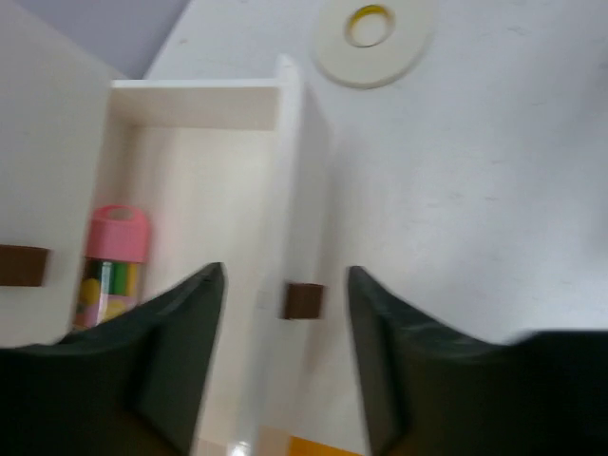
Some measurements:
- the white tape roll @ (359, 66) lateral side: Right
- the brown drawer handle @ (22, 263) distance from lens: 18.9 cm
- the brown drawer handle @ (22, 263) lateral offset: Left: 13.6 cm
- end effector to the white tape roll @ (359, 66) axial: 24.6 cm
